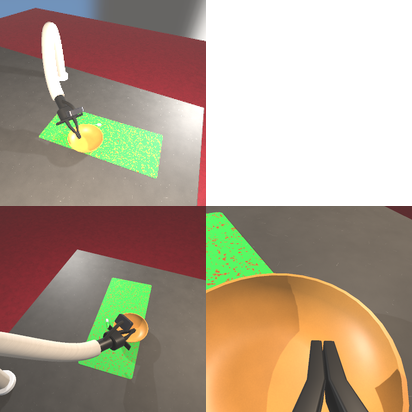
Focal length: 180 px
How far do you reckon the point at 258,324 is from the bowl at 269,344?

2 centimeters

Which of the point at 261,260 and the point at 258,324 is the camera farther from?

The point at 261,260

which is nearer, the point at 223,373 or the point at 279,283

The point at 223,373

